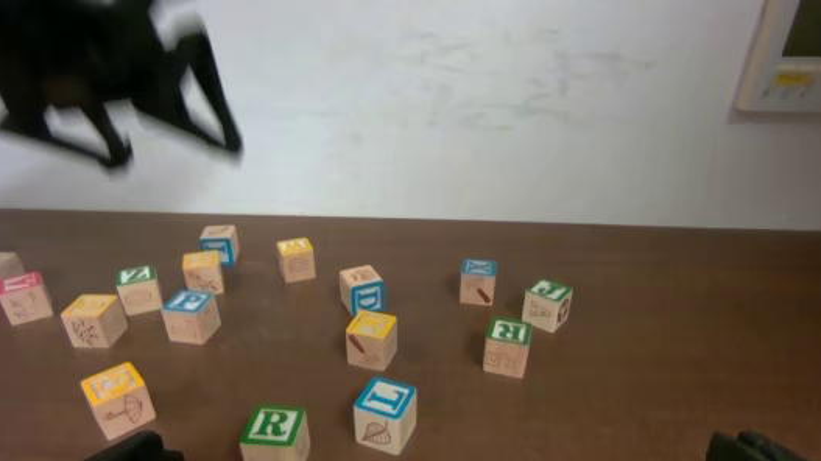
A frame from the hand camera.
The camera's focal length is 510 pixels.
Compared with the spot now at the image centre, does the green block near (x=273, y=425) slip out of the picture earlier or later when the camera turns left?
Later

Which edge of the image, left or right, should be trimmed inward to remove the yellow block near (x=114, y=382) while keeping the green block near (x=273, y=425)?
Left

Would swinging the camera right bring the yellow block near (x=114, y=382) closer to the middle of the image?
No

